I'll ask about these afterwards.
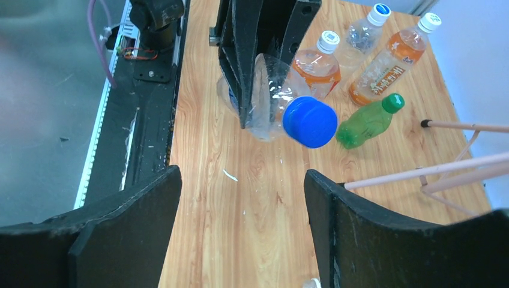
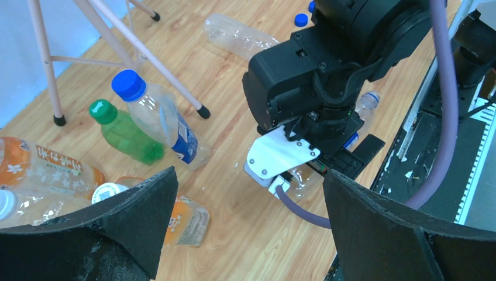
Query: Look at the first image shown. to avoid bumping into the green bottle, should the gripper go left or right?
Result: Left.
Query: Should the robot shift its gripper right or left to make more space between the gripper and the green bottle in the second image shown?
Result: Right.
